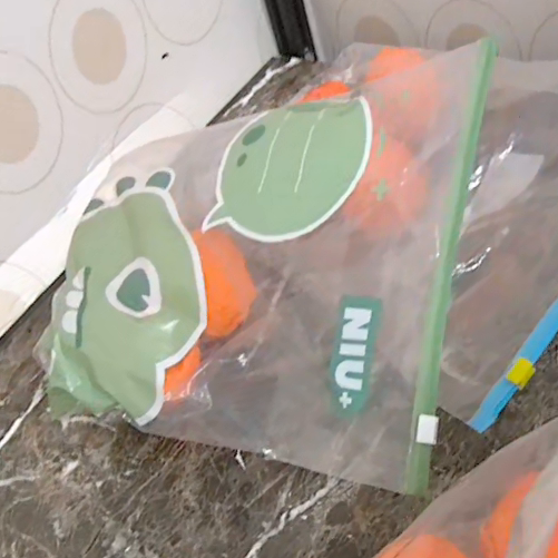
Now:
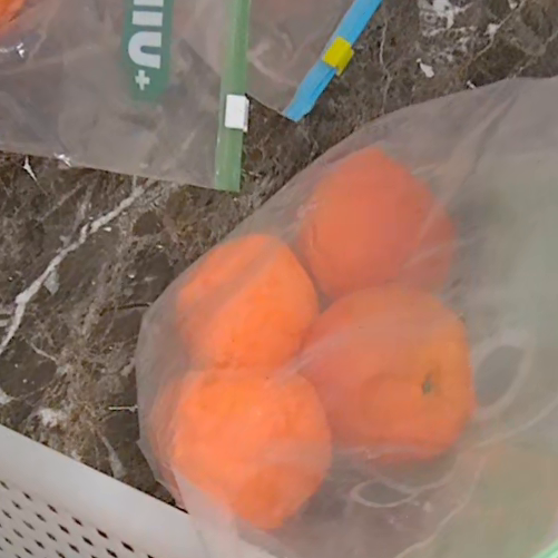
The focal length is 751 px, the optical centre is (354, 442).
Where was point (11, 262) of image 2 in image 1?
[219, 545]
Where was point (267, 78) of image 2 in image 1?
[454, 381]
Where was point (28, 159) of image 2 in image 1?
[239, 452]
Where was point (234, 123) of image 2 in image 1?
[424, 438]
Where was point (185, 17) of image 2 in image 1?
[385, 343]
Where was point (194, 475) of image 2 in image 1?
out of view
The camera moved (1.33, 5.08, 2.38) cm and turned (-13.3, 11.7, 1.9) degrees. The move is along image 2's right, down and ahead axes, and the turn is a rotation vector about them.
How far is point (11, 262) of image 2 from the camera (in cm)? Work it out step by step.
Same point in image 1: (219, 545)
Lens distortion: small, but non-square pixels can throw off triangulation
Estimated depth ≈ 41.0 cm
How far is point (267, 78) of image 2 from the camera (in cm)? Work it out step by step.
Same point in image 1: (454, 381)
Lens distortion: small, but non-square pixels can throw off triangulation
Estimated depth ≈ 39.0 cm
